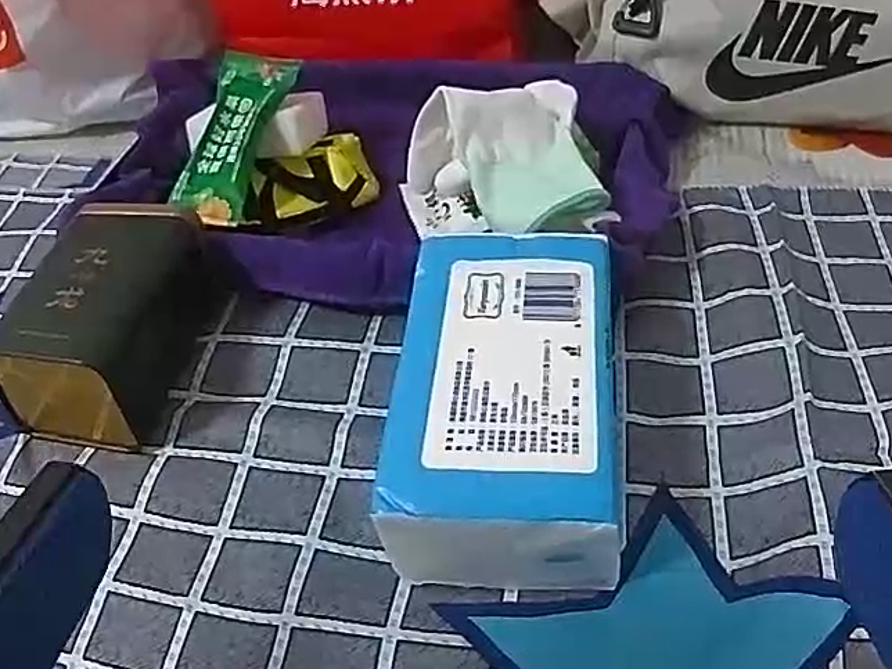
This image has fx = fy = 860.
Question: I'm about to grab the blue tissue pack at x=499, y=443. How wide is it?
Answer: 8.8 cm

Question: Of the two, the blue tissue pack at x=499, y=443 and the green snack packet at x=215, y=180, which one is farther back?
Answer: the green snack packet

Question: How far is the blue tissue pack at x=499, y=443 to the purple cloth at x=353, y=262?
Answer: 15.7 cm

